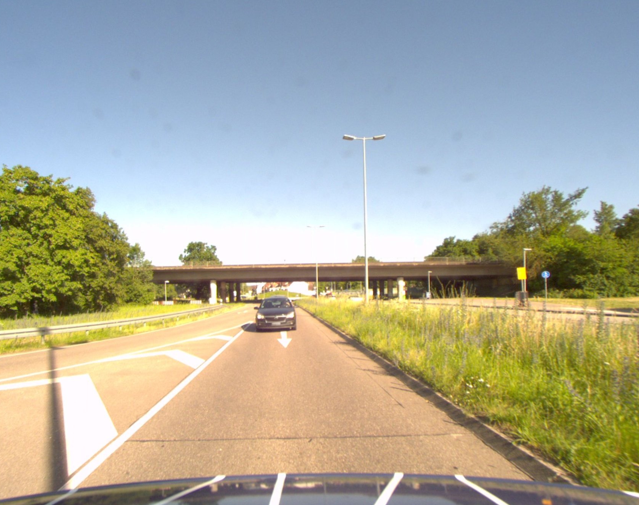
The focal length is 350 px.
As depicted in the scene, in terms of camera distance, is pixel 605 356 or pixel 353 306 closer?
pixel 605 356

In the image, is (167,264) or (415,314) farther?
(167,264)

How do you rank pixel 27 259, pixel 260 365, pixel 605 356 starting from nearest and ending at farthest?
pixel 605 356 < pixel 260 365 < pixel 27 259

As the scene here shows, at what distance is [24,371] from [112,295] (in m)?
22.6

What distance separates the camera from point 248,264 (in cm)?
6072

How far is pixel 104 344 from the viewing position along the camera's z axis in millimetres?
12706

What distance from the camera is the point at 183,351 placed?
10.3 meters

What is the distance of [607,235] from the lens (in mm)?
56031

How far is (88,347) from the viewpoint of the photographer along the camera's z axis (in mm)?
12100

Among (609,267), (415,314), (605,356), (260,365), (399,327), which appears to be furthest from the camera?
(609,267)

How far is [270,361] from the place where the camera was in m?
8.23

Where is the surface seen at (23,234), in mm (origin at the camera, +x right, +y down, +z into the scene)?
(-18892, -1200, 20436)

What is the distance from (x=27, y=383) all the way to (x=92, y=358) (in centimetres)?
307

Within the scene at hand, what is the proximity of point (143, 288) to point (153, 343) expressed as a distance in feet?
146

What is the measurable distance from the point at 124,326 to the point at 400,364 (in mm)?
14334

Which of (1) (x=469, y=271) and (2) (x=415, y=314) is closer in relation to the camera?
(2) (x=415, y=314)

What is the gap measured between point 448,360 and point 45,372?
9.20m

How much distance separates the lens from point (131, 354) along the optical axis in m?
9.98

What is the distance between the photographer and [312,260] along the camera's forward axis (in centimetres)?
6046

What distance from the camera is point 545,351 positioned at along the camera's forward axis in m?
5.71

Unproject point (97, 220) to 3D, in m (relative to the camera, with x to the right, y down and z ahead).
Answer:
(-16.52, -2.34, 24.52)

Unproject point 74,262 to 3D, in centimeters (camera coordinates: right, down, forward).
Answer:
(-1646, 62, 2159)

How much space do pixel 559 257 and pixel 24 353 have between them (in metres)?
62.0
